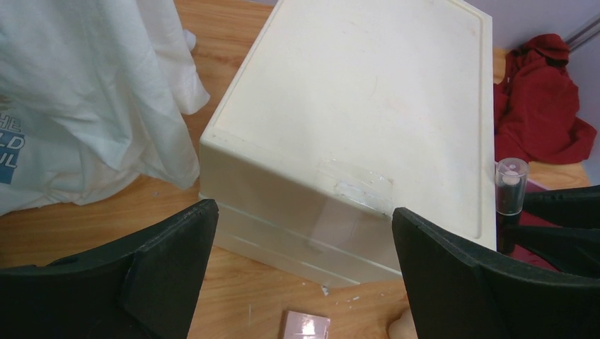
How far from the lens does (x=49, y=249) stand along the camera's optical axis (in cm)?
30.3

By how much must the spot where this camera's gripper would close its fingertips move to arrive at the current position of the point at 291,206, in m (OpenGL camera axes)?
(-0.008, -0.001, -0.028)

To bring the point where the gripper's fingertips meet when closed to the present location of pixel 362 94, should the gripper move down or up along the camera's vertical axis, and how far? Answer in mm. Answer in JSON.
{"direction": "up", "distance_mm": 67}

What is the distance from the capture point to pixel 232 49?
1.548ft

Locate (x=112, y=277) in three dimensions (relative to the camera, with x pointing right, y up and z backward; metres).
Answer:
(-0.044, -0.024, -0.069)

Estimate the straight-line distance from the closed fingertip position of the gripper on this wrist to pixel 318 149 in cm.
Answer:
3.4

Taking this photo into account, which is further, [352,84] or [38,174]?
[38,174]

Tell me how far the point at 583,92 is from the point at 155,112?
0.926 meters

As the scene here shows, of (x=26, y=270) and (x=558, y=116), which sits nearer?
(x=26, y=270)

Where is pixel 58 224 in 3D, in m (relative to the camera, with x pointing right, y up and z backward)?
(-0.256, -0.054, -0.313)

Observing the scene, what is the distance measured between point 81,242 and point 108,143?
18.3 cm

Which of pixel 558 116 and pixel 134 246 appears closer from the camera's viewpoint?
pixel 134 246

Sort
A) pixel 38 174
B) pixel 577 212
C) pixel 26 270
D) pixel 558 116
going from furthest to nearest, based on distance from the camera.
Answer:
1. pixel 558 116
2. pixel 38 174
3. pixel 577 212
4. pixel 26 270

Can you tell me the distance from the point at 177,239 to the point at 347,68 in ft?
0.473

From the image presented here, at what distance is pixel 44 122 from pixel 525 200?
15.41 inches

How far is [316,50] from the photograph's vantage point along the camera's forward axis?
0.190m

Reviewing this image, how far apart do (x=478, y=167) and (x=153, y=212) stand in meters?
0.326

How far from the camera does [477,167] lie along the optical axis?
0.635 feet

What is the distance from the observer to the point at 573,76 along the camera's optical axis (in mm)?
726

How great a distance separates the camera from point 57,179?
0.932 ft

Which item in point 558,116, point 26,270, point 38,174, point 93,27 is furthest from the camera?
point 558,116

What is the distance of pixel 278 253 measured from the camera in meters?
0.289

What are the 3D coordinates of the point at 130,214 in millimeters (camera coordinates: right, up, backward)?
(-195, -47, -338)

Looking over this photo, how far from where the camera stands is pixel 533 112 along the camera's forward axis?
0.617 m

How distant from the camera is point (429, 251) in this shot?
0.104 m

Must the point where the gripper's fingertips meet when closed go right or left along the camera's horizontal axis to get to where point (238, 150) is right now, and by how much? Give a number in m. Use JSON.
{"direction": "left", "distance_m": 0.031}

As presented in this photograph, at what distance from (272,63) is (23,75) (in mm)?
124
